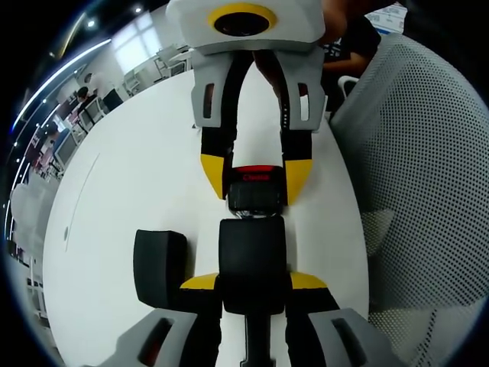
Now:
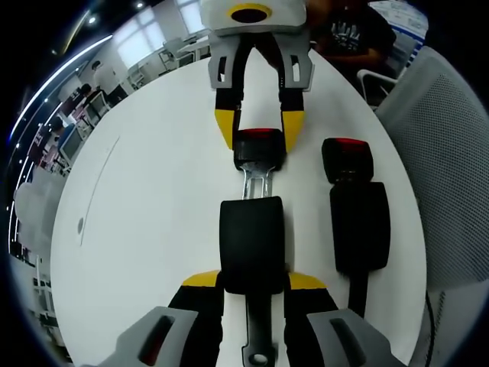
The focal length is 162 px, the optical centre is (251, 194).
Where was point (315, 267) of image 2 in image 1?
hidden
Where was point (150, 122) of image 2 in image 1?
[120, 141]
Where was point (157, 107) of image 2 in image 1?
[129, 125]
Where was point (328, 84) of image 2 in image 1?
hidden
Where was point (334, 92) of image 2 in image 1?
hidden
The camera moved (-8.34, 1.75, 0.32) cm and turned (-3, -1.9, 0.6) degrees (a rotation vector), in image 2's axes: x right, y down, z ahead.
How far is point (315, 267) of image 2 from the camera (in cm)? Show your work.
In image 1: hidden, so can't triangulate
Depth ≈ 12.1 cm
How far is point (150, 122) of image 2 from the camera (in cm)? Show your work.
In image 1: (120, 141)
Lens distortion: too large to triangulate
Depth ≈ 27.1 cm
